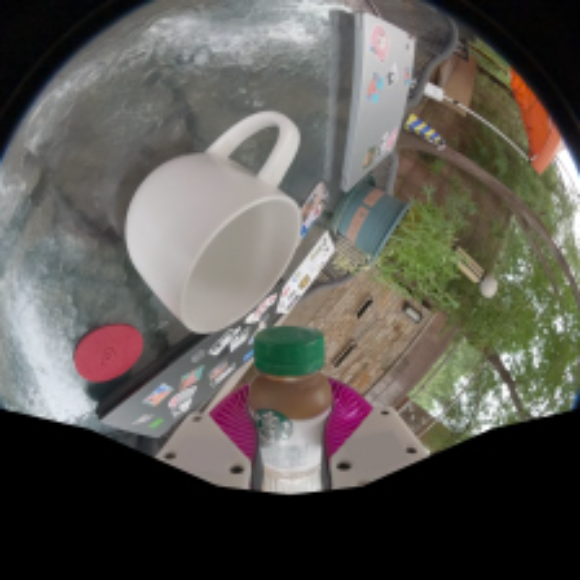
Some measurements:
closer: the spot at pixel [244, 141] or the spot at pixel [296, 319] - The spot at pixel [244, 141]
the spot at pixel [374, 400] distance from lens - 3.09 m
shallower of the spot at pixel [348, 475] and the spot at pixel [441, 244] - The spot at pixel [348, 475]
